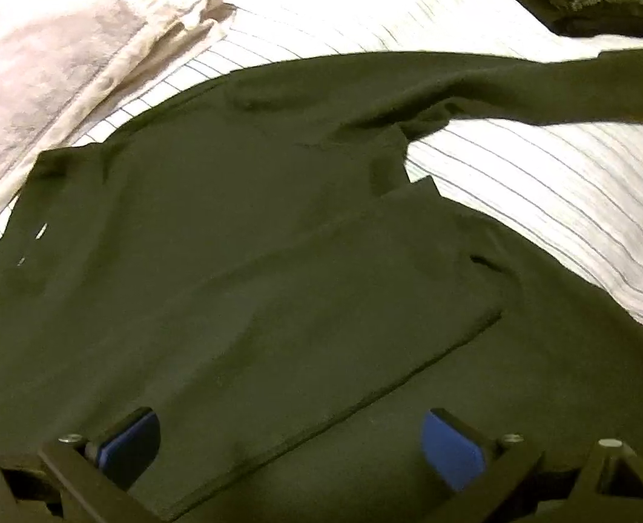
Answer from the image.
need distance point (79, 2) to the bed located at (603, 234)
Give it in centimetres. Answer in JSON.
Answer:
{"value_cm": 48.4}
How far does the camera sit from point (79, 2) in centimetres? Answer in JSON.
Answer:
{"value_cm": 34.7}
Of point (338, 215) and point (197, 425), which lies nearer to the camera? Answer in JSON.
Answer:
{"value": "point (197, 425)"}
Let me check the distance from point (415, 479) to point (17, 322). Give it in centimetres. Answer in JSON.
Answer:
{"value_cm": 27.5}
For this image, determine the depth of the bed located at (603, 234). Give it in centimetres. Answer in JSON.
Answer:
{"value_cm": 25.8}
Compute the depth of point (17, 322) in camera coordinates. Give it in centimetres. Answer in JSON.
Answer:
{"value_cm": 26.7}
